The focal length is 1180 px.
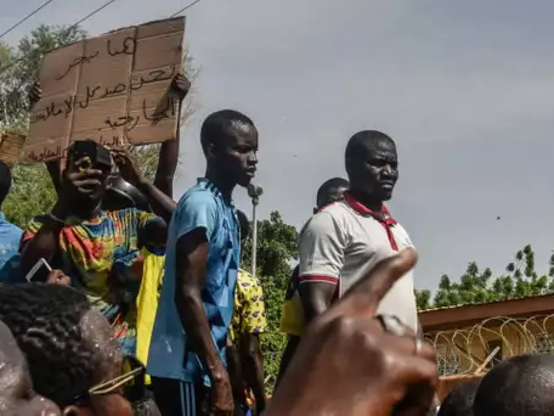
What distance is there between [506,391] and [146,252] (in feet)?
6.60

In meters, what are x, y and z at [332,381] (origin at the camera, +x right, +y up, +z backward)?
(0.05, -0.15, -1.05)

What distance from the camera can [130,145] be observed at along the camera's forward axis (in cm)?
530

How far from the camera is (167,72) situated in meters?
5.27

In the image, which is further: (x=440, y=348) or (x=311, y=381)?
(x=440, y=348)

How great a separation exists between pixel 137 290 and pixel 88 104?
1.45m

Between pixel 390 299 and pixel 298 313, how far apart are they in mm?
3008

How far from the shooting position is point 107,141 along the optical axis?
545 centimetres

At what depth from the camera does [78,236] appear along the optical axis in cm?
432

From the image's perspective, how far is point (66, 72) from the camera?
5.69 metres

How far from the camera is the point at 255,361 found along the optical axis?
440 centimetres

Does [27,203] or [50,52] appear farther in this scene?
[27,203]

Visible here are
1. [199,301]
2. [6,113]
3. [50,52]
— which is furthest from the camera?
[6,113]

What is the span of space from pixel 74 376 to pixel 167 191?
129 inches

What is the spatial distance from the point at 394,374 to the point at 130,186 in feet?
13.8

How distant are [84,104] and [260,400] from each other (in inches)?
72.3

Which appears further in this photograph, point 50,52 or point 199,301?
point 50,52

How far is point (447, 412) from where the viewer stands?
4.20 m

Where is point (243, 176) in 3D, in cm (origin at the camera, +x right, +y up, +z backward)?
(-12, 11, -429)

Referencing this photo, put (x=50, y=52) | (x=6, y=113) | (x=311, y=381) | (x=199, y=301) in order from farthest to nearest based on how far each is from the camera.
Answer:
(x=6, y=113) > (x=50, y=52) > (x=199, y=301) > (x=311, y=381)

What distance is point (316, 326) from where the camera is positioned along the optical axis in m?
1.06

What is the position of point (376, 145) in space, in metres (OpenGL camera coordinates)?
(0.36, 0.23, -4.35)

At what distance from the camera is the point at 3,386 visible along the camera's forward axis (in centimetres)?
165
